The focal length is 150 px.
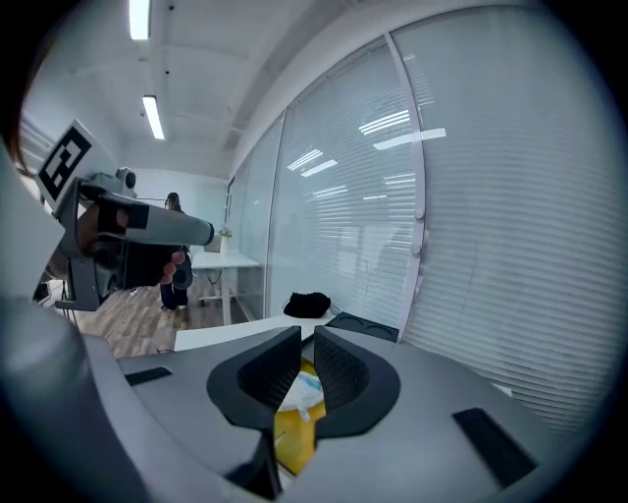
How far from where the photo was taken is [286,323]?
507mm

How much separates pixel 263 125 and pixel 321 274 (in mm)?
2031

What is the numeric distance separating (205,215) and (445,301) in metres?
3.931

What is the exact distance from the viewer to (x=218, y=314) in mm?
1604

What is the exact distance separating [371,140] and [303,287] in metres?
0.813

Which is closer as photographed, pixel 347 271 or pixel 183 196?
pixel 347 271

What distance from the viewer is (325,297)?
612 mm

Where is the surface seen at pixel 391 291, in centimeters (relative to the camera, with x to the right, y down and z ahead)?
(26.7, 14.0, 47.3)

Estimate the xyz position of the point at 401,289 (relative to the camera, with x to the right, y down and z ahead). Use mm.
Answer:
(291, 127, 443)

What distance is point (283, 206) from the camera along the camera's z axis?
1.055 meters

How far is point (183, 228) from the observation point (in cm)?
9.8

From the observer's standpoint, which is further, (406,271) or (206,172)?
(206,172)

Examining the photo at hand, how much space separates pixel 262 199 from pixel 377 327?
4.585 feet

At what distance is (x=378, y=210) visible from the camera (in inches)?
20.28

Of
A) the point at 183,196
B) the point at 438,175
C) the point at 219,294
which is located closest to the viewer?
the point at 438,175

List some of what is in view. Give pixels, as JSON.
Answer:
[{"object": "box", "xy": [292, 437]}]

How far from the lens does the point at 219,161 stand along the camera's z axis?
290.8 cm

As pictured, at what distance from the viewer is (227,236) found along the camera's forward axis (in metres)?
1.457
